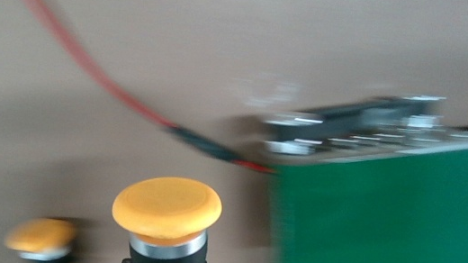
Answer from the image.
How wide do my fingers need to spread to hold the yellow button at (164, 209)? [cm] Answer: 3.7 centimetres
What is the distance between the camera and the yellow button at (164, 209)? [cm] Answer: 11.7 centimetres
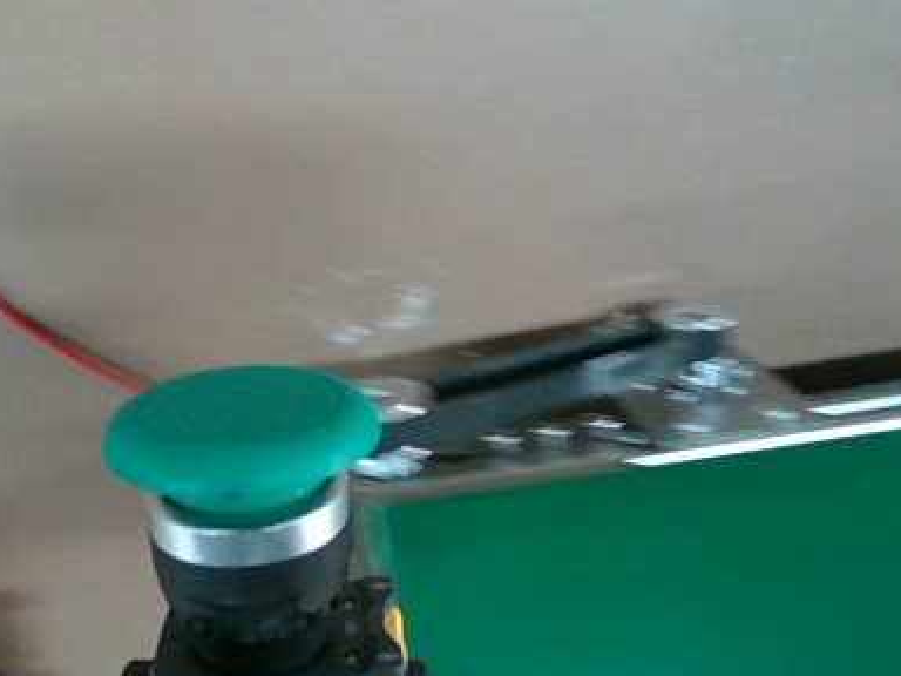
How wide do my fingers need to spread to hold the green-capped button at (245, 440)? [cm] Answer: 3.8 centimetres
What is the distance between the camera and the green-capped button at (245, 440)? [cm] Answer: 12.5 centimetres
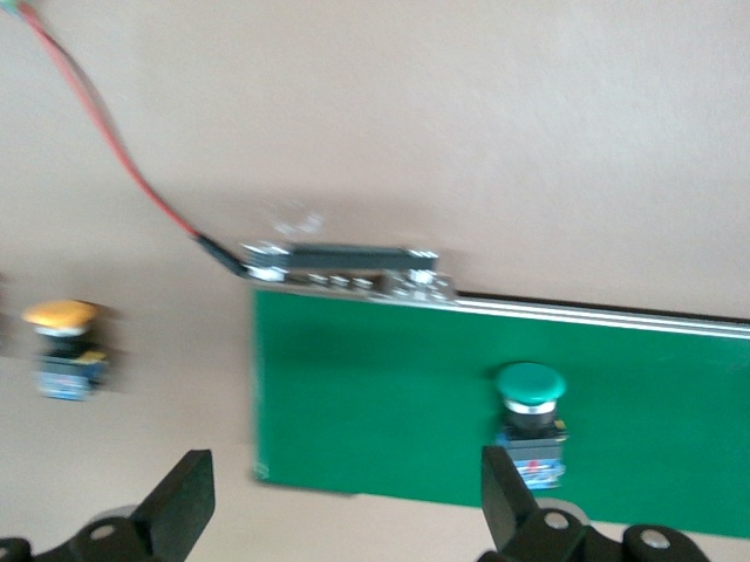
How wide do my fingers need to spread to hold the green button at (527, 383)? [cm] Answer: 2.6 centimetres
What is the distance between the camera and the green button at (527, 383)? [cm] Answer: 28.5 centimetres
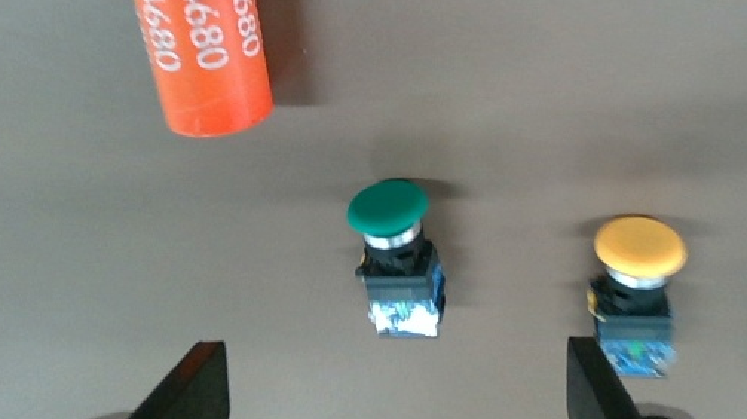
What is the distance between the camera and the green-capped button at (388, 208)? [cm] Answer: 27.0 centimetres
